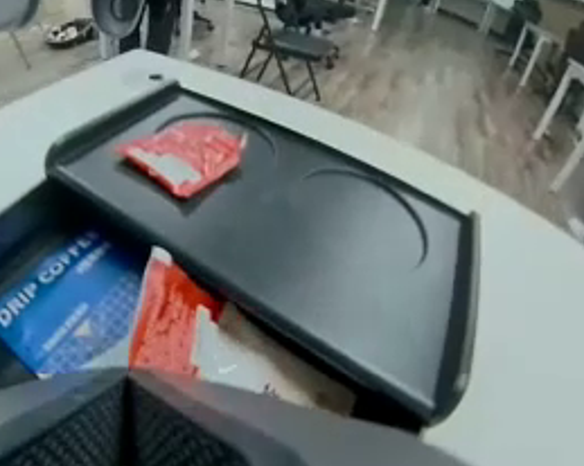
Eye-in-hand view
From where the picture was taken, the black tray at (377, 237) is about 20.1 cm away.
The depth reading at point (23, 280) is 16.4 cm.
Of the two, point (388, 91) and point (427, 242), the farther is point (388, 91).
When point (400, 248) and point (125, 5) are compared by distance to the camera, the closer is point (400, 248).
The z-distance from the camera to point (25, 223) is 16.1 cm.
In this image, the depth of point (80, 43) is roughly 223.9 cm.
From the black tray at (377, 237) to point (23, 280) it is 21.1 cm.
